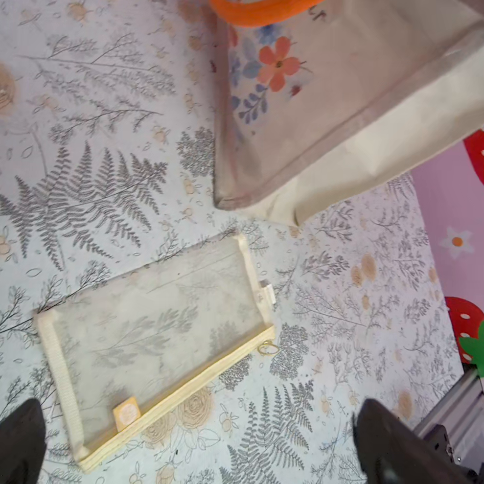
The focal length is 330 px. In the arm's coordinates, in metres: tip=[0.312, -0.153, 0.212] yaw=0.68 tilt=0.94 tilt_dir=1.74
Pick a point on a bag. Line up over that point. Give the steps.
Bag: at (368, 72)
Going straight down, the gripper lands at: (65, 366)
Offset right in the image ~ 0.145 m
Offset up in the image ~ 0.187 m
Image right, in the arm's axes = (cos(yaw), sin(yaw)) = (cos(0.68), sin(0.68)) = (0.778, 0.629)
Image up, in the arm's axes = (-sin(yaw), cos(yaw)) = (-0.629, 0.778)
Move = offset right * image right + offset up * image up = 0.145 * (0.778, 0.629) + 0.187 * (-0.629, 0.778) = (-0.005, 0.237) m
New position = tip + move = (0.312, -0.153) + (-0.005, 0.237) = (0.307, 0.084) m
Length of the move = sqrt((-0.005)**2 + 0.237**2) = 0.237 m
Lined up already (within 0.02 m)? 0.237 >= 0.02, so no
